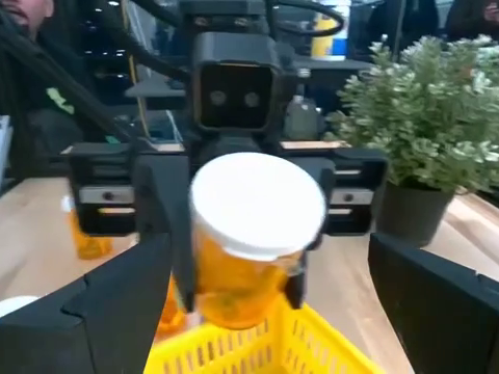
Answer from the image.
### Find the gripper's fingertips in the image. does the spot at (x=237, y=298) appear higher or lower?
lower

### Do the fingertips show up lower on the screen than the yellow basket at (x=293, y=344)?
no

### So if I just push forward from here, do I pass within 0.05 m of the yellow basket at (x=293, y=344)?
no

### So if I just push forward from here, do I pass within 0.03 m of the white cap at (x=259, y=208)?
yes

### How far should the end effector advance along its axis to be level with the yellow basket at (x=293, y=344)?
0.078 m

